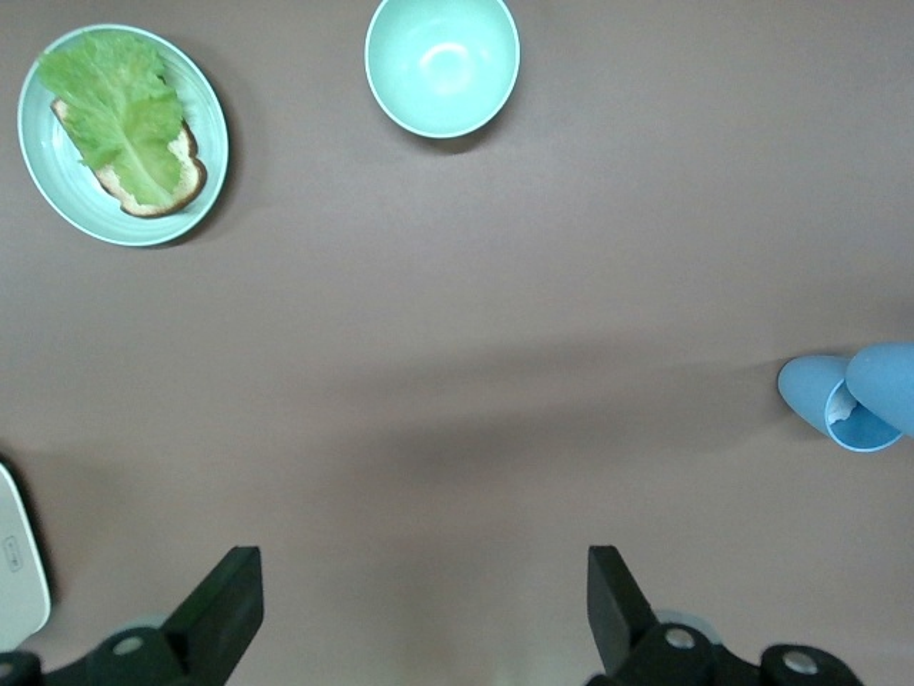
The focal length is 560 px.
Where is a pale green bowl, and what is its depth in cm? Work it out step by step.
Pixel: (442, 66)
Edge pixels: (364, 70), (519, 70)
Span in the image = 519 - 364 = 155 px
True span ≈ 13.5 cm
Depth = focal length · true span / span in the image = 560 · 13.5 / 155 = 48.8 cm
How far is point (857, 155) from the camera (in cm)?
53.1
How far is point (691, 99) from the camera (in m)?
0.525
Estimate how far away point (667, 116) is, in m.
0.528
